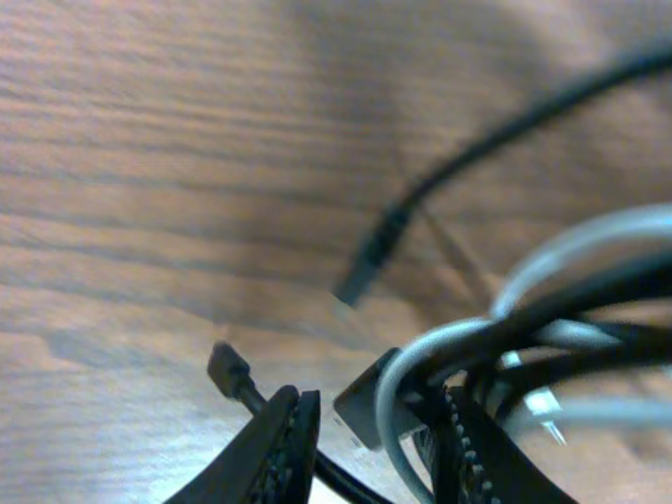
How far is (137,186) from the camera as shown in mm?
163

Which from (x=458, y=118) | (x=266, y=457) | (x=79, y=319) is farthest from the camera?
(x=458, y=118)

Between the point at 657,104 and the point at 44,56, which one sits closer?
the point at 44,56

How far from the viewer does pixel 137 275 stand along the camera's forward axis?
0.160m

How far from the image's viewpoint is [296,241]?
16.8cm

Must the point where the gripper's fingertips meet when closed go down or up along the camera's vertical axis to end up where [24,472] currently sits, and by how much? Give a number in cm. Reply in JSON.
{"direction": "down", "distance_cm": 3.5}

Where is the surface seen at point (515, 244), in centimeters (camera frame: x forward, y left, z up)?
(18.0, -7.3, 0.3)

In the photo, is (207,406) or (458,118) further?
(458,118)

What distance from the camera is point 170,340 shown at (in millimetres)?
159

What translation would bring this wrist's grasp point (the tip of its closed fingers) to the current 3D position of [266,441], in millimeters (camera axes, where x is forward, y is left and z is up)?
(-24, 17, 4)

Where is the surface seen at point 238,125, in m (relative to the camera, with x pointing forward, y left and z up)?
(0.170, 0.035, 0.047)

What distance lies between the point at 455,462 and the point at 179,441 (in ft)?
0.360

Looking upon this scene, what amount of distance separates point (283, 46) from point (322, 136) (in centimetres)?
3.8

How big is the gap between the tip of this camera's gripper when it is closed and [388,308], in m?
0.077

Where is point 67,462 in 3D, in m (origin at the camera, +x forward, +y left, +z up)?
(0.150, 0.085, -0.067)

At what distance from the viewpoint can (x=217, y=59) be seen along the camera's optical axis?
0.565ft

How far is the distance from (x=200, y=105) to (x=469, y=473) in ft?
0.493

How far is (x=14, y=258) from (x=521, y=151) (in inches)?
7.46

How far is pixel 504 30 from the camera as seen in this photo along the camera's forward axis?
0.625 ft

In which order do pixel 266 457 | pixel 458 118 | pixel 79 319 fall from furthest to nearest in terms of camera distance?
1. pixel 458 118
2. pixel 79 319
3. pixel 266 457

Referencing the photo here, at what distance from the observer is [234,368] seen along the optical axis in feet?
0.522

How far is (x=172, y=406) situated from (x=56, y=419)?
1.38 inches

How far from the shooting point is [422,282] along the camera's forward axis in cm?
17.3

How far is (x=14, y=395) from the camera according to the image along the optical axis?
151 mm

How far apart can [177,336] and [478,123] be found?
0.463 ft

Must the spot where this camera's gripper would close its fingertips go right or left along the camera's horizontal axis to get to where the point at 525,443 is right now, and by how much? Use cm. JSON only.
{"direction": "right", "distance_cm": 6.7}
